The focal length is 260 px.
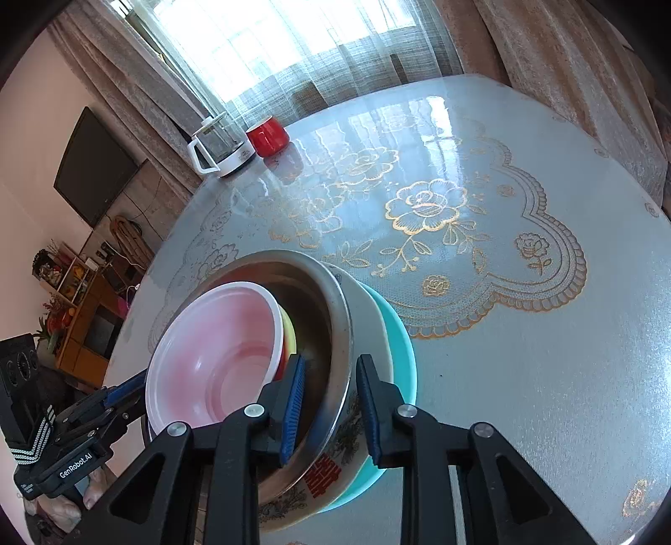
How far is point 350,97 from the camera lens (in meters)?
0.808

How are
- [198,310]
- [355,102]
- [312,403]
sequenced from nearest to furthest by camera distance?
[312,403]
[198,310]
[355,102]

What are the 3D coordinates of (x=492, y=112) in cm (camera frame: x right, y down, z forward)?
(28.6, -31.6, 30.1)

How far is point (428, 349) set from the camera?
167 mm

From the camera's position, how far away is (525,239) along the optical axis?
172 mm

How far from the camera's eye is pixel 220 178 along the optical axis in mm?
680

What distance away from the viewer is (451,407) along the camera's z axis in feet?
0.454

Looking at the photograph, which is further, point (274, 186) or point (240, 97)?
point (240, 97)

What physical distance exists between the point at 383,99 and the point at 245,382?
695mm

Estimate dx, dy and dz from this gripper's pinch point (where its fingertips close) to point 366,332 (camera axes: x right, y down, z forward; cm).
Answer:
(1.8, -1.6, 0.2)

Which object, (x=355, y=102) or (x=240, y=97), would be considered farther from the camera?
(x=240, y=97)

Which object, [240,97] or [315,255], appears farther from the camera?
[240,97]

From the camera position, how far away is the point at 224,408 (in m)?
0.163

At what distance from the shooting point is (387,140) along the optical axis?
0.367 meters

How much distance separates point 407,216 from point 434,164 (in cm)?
10.7

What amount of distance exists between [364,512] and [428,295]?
16.6 centimetres

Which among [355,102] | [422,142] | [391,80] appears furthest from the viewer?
[391,80]

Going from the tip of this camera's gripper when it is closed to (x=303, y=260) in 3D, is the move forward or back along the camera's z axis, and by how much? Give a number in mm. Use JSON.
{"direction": "forward", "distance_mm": 26}

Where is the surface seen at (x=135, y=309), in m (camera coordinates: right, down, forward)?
(-0.441, 0.039, 0.461)

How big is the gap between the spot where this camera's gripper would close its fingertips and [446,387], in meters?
0.081

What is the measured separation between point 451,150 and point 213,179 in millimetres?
718

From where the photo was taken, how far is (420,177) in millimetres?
274

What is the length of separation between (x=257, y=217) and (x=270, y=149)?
27.6 cm

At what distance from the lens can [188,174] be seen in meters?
1.090

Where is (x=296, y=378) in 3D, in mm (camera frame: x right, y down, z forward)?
(-14, 35, 101)

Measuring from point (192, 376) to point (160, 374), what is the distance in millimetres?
26

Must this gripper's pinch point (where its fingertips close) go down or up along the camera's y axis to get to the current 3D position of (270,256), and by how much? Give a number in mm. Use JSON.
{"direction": "up", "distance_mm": 61}
